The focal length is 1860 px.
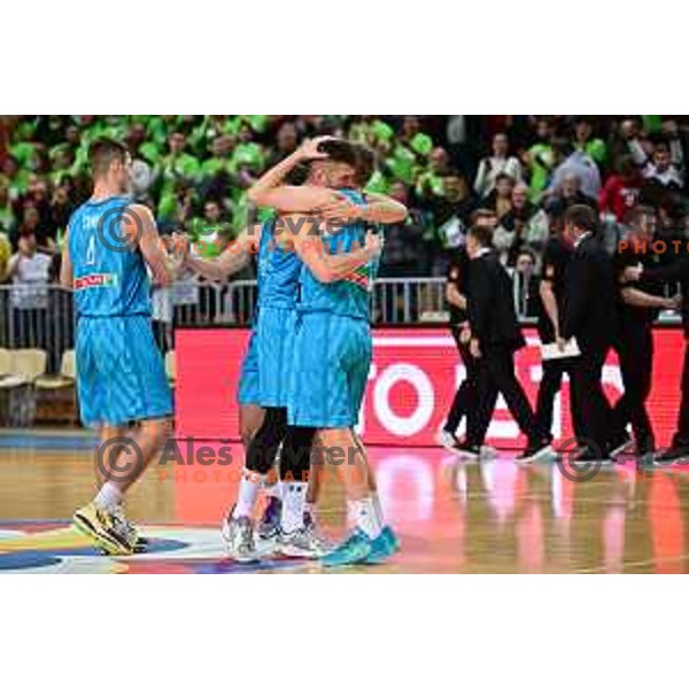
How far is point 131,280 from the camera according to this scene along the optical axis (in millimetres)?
9430

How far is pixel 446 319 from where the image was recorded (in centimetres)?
1823

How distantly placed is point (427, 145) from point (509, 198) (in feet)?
5.19

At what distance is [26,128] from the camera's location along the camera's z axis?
76.5 feet

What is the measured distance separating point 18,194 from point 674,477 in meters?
11.4

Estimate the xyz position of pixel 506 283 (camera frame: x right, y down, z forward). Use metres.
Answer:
(1.39, -0.52, 15.84)

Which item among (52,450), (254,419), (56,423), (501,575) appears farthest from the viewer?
(56,423)

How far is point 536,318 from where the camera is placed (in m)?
17.4

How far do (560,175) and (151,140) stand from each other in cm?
557

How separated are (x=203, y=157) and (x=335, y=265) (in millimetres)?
13300

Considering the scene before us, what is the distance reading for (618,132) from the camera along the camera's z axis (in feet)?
61.9

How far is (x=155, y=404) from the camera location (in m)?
9.44

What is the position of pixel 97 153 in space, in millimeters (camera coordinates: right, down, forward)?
(-1248, -964, 9359)

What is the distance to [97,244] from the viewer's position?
9.34 m

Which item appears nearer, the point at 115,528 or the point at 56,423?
the point at 115,528

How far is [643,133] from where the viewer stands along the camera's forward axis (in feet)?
61.6

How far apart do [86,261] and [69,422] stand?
12.7m

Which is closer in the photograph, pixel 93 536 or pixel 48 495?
pixel 93 536

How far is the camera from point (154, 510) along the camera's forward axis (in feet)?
39.1

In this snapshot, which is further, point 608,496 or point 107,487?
point 608,496

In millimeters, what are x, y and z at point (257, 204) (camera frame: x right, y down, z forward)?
(-422, -679, 9031)

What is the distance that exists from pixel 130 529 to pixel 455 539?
1782mm

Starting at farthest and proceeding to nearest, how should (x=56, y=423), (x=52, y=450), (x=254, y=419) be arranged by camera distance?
(x=56, y=423) → (x=52, y=450) → (x=254, y=419)
